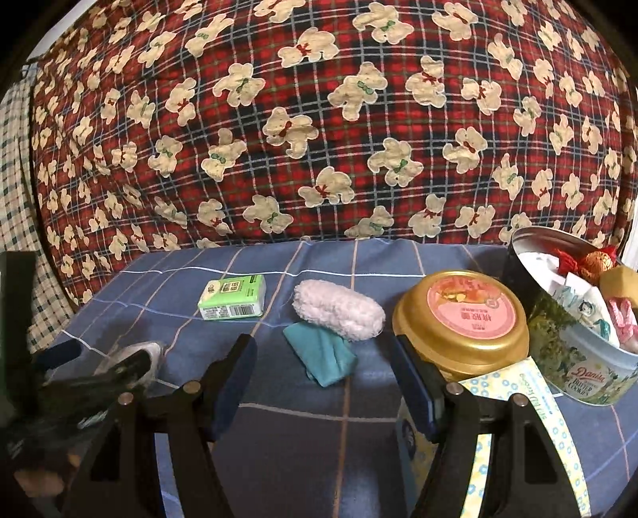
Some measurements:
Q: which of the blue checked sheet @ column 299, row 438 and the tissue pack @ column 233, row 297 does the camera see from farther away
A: The tissue pack.
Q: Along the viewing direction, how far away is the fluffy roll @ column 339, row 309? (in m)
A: 0.175 m.
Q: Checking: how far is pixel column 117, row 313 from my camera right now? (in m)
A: 0.259 m.
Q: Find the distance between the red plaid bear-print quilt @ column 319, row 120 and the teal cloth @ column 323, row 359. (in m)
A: 0.277 m.
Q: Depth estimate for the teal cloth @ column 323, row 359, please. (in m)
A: 0.178 m.
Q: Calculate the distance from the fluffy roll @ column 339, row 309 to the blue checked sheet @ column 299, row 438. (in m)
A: 0.097 m.
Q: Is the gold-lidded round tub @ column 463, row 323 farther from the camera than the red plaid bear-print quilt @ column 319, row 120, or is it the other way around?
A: The red plaid bear-print quilt.
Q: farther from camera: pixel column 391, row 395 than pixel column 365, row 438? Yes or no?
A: Yes.
